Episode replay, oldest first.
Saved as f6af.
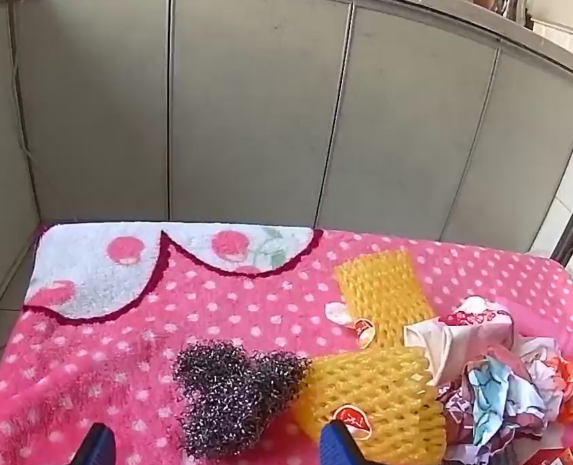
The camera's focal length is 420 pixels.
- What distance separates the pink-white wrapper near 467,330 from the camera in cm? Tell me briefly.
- 22.1 centimetres or so.
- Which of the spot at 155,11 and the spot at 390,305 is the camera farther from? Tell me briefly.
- The spot at 155,11 is more distant.
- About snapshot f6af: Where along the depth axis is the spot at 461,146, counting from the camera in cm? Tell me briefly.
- It's 106.6 centimetres away.
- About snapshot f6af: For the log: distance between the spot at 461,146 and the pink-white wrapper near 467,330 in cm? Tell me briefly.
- Around 97.1 centimetres.
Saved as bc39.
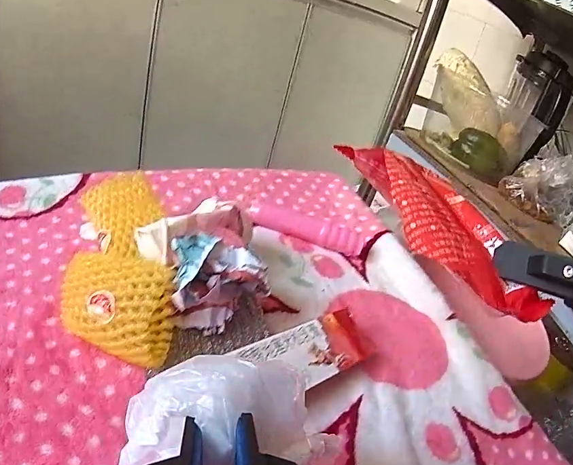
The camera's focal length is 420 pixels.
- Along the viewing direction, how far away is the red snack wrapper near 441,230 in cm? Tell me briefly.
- Roughly 17.8 centimetres from the viewpoint.
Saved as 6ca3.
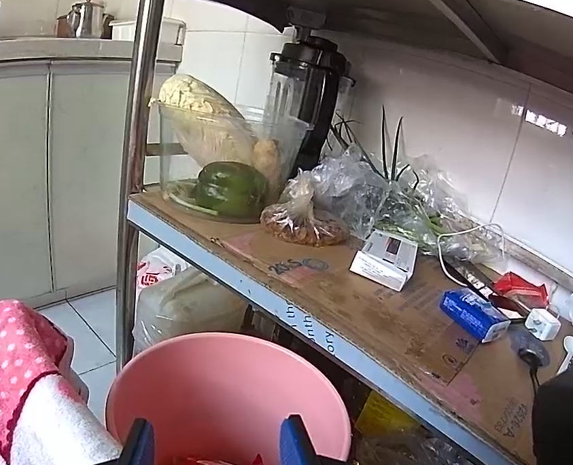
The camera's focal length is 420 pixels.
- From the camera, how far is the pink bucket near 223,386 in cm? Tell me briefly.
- Somewhere near 45.5 centimetres.
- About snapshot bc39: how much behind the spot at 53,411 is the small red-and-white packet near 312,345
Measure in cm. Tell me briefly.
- Looks like 6.8 centimetres.
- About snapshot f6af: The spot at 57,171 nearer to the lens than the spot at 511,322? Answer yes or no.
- No.
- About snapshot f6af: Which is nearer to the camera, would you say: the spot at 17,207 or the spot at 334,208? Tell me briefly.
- The spot at 17,207 is closer.
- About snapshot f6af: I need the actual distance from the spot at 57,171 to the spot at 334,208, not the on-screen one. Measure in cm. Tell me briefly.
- Around 74.7 centimetres.
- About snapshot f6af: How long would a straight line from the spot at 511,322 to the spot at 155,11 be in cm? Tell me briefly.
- Roughly 89.6 centimetres in a straight line.
